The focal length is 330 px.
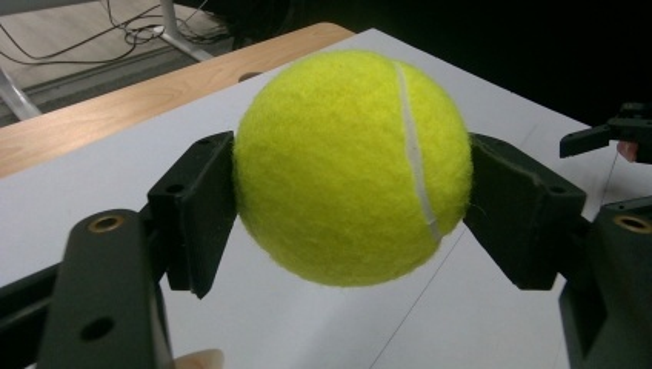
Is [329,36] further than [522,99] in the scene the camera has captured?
Yes

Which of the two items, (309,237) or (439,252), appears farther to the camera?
(439,252)

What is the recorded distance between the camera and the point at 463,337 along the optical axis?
22.5cm

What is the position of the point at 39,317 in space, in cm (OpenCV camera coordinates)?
(-5.6, 2.6, 6.5)

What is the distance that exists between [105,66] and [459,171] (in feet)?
6.55

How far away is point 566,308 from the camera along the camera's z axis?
0.244ft

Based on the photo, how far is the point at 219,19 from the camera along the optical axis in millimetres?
2137

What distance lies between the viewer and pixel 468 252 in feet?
0.90

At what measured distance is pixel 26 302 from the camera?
0.215 feet

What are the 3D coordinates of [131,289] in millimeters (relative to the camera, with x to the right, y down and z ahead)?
(-33, 18, 56)

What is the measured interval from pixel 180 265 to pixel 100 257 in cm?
1.9

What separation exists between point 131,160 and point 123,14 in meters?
2.30

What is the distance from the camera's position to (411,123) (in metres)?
0.08

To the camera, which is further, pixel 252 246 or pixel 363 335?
pixel 252 246

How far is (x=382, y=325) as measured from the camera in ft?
0.73

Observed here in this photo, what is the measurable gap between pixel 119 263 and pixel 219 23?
7.797 feet

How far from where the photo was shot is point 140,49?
5.878ft

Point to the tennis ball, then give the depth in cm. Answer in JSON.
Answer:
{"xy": [352, 165], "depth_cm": 8.0}
